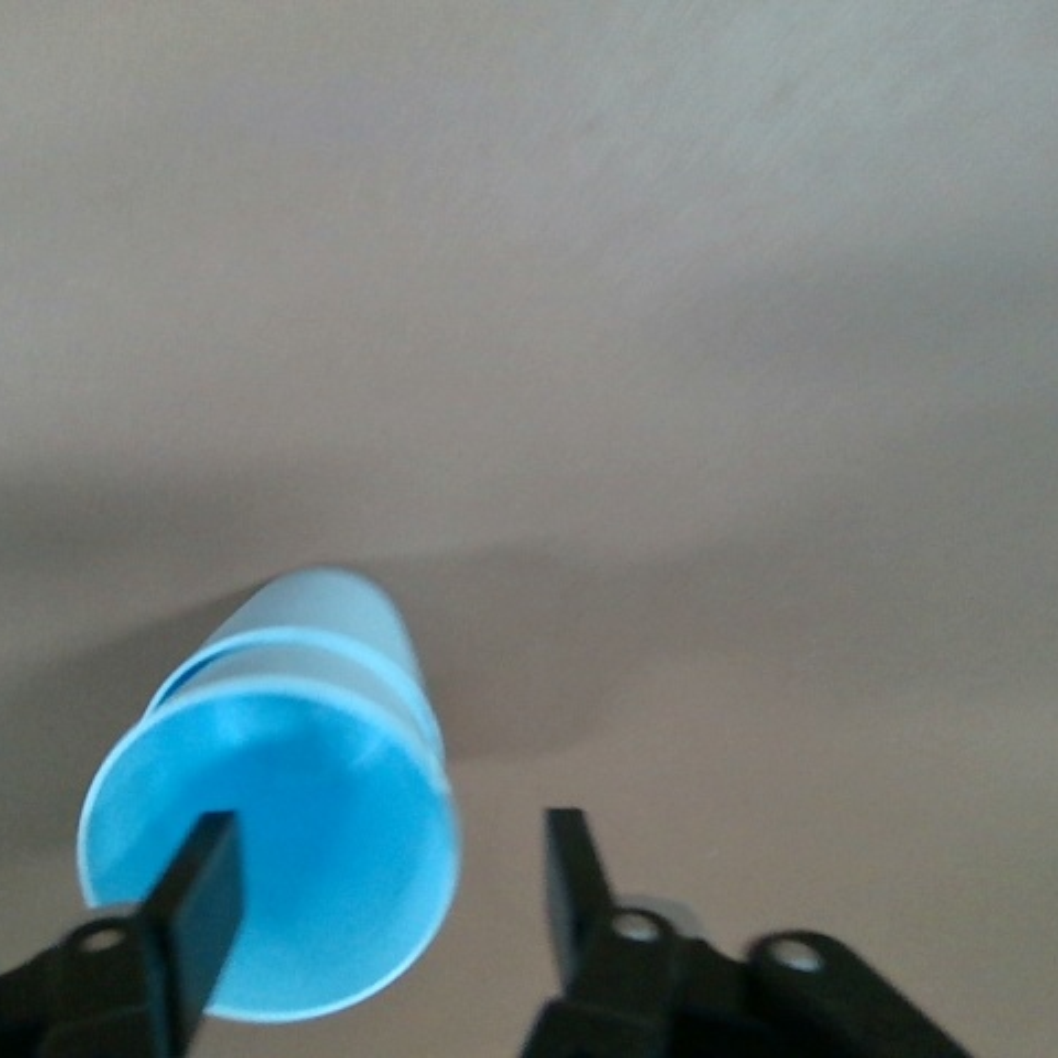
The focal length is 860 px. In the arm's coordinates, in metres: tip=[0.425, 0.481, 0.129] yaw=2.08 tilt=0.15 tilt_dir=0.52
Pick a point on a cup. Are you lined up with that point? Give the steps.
Cup: at (294, 772)
Going straight down, the gripper lands at: (410, 653)
Error right in the image: about -0.032 m
Error up in the image: about -0.025 m
Image right, in the arm's axes = (cos(yaw), sin(yaw)) = (cos(2.08), sin(2.08)) = (-0.487, 0.873)
Image up, in the arm's axes = (-sin(yaw), cos(yaw)) = (-0.873, -0.487)
Move = error right * image right + error up * image up = -0.032 * (-0.487, 0.873) + (-0.025) * (-0.873, -0.487) = (0.037, -0.016) m
New position = tip + move = (0.425, 0.481) + (0.037, -0.016) = (0.462, 0.465) m
Length of the move = sqrt(0.037^2 + (-0.016)^2) = 0.040 m
Lined up (within 0.02 m)? 0.040 >= 0.02, so no
